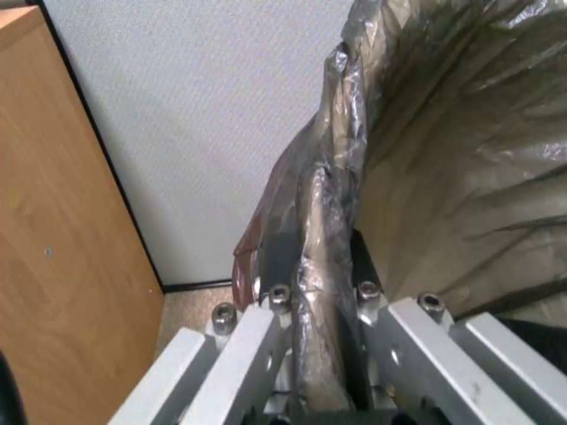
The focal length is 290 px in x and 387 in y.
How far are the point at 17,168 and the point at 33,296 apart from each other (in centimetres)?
9.5

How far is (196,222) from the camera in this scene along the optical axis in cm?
48.8

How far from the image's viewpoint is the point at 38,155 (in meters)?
0.30

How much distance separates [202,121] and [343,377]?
13.77 inches

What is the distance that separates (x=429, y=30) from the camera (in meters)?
0.14

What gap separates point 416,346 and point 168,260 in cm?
52.0

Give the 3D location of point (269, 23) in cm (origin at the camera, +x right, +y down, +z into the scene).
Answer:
(-1.7, -16.2, 32.7)

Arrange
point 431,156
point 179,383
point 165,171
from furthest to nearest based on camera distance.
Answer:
point 165,171, point 431,156, point 179,383

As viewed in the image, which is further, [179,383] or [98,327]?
[98,327]

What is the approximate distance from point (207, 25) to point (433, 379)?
336 mm

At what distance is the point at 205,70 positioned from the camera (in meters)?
0.35

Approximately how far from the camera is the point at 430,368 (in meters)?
0.07

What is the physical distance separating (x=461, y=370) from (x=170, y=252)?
20.41 inches

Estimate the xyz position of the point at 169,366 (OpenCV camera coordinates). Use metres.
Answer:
(-0.031, 0.031, 0.080)

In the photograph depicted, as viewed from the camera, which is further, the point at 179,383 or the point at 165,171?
the point at 165,171

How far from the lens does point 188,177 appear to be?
43.7 centimetres

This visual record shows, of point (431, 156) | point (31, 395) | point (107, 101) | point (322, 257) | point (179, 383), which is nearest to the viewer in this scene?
point (179, 383)

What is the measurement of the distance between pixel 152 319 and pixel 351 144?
0.52 m

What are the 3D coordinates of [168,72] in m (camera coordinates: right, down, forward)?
(-0.138, -0.129, 0.349)

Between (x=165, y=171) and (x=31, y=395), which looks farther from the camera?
(x=165, y=171)

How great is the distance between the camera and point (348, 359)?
0.09m

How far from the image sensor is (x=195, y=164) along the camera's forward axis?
42.4 centimetres

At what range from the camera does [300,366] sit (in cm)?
9.0
